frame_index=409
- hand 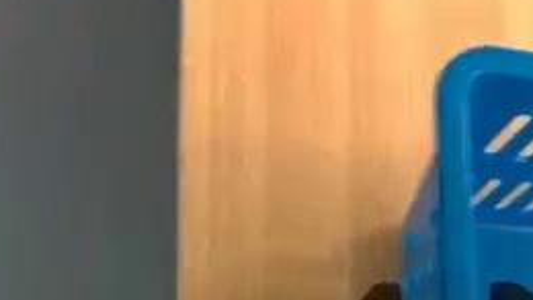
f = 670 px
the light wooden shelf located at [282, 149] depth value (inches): 5.7
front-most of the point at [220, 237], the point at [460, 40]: point at [220, 237]
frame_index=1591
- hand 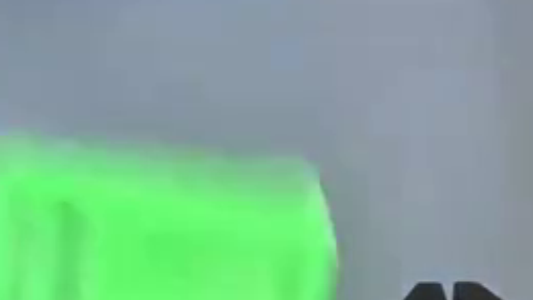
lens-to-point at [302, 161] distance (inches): 10.2
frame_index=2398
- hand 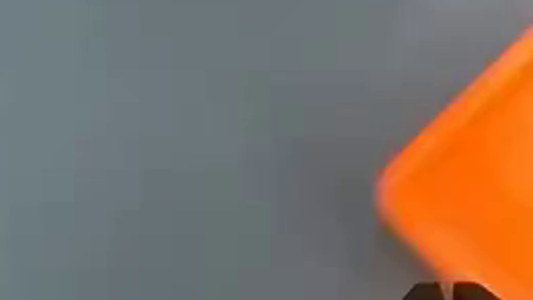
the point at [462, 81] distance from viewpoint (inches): 8.7
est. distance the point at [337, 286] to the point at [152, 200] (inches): 2.4
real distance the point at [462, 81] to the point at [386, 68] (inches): 1.0
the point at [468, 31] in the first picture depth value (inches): 6.4
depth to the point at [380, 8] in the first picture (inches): 6.3
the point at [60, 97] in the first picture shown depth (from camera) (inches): 7.4
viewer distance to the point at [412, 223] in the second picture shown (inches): 9.7
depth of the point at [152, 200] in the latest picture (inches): 8.3
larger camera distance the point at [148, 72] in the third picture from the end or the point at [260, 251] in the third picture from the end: point at [148, 72] in the third picture from the end
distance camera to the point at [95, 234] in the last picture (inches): 8.2
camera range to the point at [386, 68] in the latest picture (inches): 8.7
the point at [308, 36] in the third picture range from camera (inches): 8.7
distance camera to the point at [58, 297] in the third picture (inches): 8.0
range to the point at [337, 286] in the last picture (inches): 8.1
